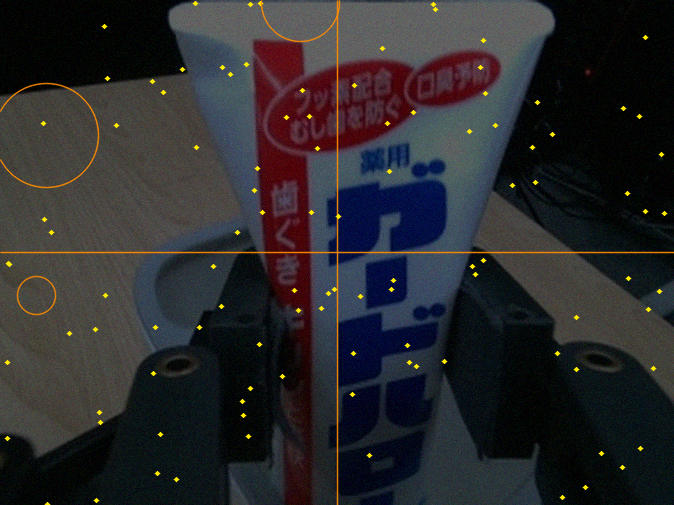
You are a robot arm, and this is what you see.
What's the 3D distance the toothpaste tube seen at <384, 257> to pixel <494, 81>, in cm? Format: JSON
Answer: {"value_cm": 3.0}
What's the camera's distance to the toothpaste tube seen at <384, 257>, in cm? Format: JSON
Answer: {"value_cm": 7.8}
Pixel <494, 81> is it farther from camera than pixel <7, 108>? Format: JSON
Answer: {"value": false}
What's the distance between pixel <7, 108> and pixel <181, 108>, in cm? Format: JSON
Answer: {"value_cm": 13.5}
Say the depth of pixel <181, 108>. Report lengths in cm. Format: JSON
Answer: {"value_cm": 43.0}
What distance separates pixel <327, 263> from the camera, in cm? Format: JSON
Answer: {"value_cm": 7.6}
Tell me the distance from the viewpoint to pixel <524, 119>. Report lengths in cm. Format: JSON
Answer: {"value_cm": 170.1}
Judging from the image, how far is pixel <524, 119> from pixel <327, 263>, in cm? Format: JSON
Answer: {"value_cm": 180.3}
